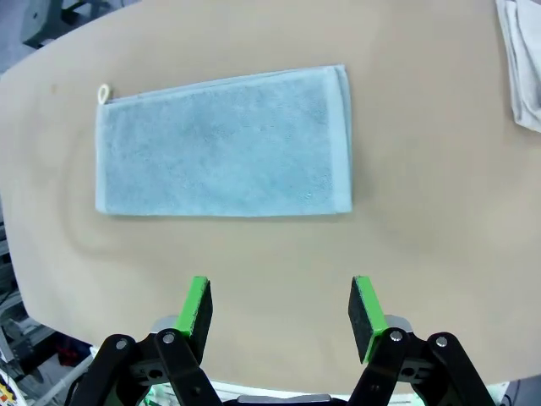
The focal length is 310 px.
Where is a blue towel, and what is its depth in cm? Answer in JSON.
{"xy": [252, 145], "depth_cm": 35.6}
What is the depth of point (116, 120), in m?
0.395
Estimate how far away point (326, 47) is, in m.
0.317
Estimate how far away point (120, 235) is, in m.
0.430
